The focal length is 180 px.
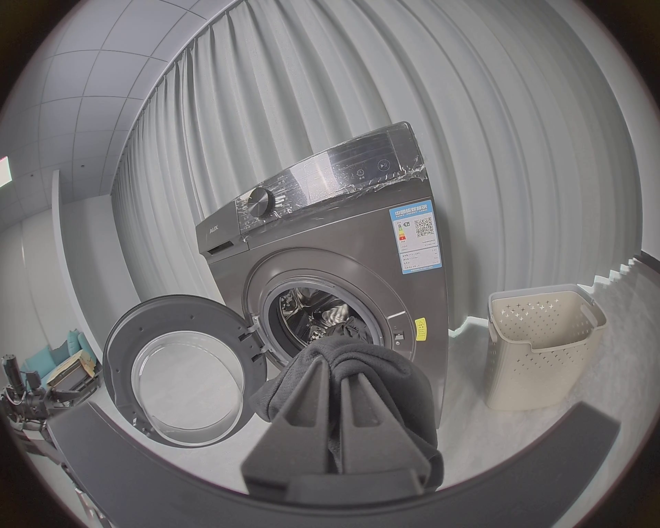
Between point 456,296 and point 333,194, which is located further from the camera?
point 456,296

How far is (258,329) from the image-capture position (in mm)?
495

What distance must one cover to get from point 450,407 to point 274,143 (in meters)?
1.47

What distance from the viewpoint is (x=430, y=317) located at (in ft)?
0.98

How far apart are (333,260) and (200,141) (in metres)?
1.42

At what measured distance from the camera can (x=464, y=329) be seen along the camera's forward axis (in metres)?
0.80

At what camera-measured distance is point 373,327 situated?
1.159ft

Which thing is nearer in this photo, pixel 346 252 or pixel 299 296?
pixel 346 252

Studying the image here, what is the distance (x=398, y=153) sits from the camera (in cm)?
23.1

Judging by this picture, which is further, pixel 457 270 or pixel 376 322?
pixel 457 270

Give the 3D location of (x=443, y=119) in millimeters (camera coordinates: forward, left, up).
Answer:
(576, -506, 644)

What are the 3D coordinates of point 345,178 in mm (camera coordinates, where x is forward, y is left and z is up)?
(267, -24, 136)

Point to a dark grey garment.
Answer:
(367, 357)

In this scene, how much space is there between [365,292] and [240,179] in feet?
3.32

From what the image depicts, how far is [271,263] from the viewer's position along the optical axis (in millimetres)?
397

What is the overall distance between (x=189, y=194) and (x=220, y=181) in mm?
367

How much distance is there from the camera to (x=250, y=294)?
0.46 metres

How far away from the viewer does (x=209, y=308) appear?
39.4cm
